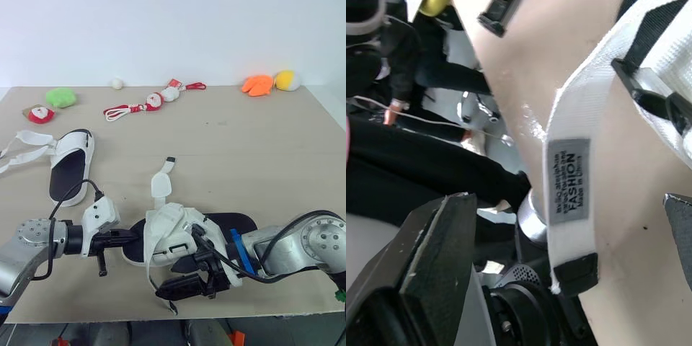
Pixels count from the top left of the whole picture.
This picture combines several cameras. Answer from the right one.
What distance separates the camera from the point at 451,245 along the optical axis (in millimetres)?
75

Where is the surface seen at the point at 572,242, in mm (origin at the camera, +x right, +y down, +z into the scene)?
(26, 34, 136)

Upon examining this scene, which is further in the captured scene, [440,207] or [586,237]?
[586,237]

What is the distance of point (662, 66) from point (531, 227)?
307mm

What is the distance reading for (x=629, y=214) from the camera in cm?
13.5

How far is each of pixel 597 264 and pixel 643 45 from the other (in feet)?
0.353

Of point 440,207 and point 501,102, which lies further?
point 501,102

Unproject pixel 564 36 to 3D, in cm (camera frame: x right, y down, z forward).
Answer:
(2.9, -8.6, 17.6)

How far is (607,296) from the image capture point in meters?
0.140

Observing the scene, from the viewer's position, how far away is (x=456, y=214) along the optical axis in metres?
0.082

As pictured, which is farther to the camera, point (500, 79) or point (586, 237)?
point (500, 79)

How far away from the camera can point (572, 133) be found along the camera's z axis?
0.375 ft

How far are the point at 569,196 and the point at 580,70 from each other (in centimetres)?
5.6

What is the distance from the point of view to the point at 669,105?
7.4cm

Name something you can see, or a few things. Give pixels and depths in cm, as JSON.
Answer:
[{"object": "loose white strap", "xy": [568, 177], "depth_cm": 12.3}]

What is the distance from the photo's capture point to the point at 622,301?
0.434 feet

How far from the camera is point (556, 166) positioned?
4.70 inches
